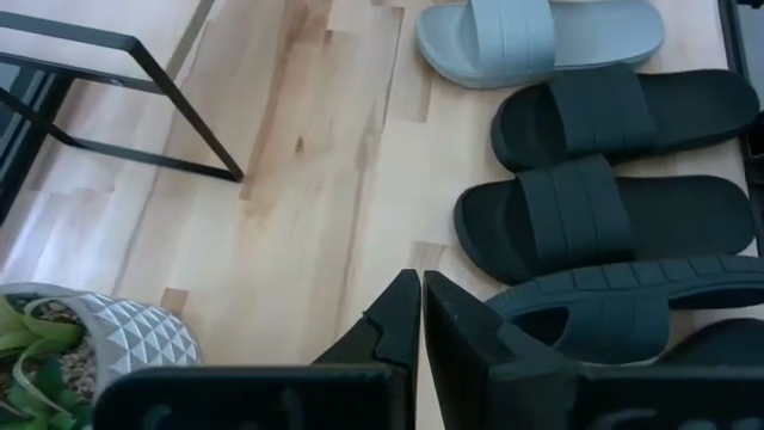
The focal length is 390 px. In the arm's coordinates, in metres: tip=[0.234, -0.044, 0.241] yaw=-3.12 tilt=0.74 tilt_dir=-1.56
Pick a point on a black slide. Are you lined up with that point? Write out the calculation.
Black slide: pixel (618, 114)
Going straight down, the gripper lands at: (393, 348)
Gap right in the picture ≈ 0.196 m
Gap up in the picture ≈ 0.191 m
Picture right, in the arm's axes = (cos(yaw), sin(yaw)) = (cos(-3.12), sin(-3.12)) = (-1.000, -0.022)
Picture up, in the arm's axes = (-sin(yaw), cos(yaw)) = (0.022, -1.000)
Move = gap right * picture right + gap up * picture up = 0.196 * (-1.000, -0.022) + 0.191 * (0.022, -1.000) = (-0.192, -0.195) m
Goal = tip + move = (0.234, -0.044) + (-0.192, -0.195) = (0.042, -0.239) m
Length of the move = sqrt((-0.192)^2 + (-0.195)^2) = 0.274 m
Lined up (within 0.02 m)? 0.274 >= 0.02, so no
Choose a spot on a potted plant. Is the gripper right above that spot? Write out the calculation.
Potted plant: pixel (80, 338)
Going straight down, the gripper lands at: (393, 348)
Gap right in the picture ≈ -0.193 m
Gap up in the picture ≈ -0.003 m
Picture right, in the arm's axes = (cos(yaw), sin(yaw)) = (cos(-3.12), sin(-3.12)) = (-1.000, -0.022)
Picture up, in the arm's axes = (-sin(yaw), cos(yaw)) = (0.022, -1.000)
Move = gap right * picture right + gap up * picture up = -0.193 * (-1.000, -0.022) + (-0.003) * (0.022, -1.000) = (0.193, 0.007) m
Goal = tip + move = (0.234, -0.044) + (0.193, 0.007) = (0.427, -0.037) m
Length of the move = sqrt(0.193^2 + 0.007^2) = 0.193 m
Lined up (within 0.02 m)? 0.193 >= 0.02, so no
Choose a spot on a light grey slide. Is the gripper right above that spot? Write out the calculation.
Light grey slide: pixel (497, 43)
Going straight down, the gripper lands at: (393, 348)
Gap right in the picture ≈ 0.100 m
Gap up in the picture ≈ 0.280 m
Picture right, in the arm's axes = (cos(yaw), sin(yaw)) = (cos(-3.12), sin(-3.12)) = (-1.000, -0.022)
Picture up, in the arm's axes = (-sin(yaw), cos(yaw)) = (0.022, -1.000)
Move = gap right * picture right + gap up * picture up = 0.100 * (-1.000, -0.022) + 0.280 * (0.022, -1.000) = (-0.094, -0.282) m
Goal = tip + move = (0.234, -0.044) + (-0.094, -0.282) = (0.140, -0.326) m
Length of the move = sqrt((-0.094)^2 + (-0.282)^2) = 0.297 m
Lined up (within 0.02 m)? 0.297 >= 0.02, so no
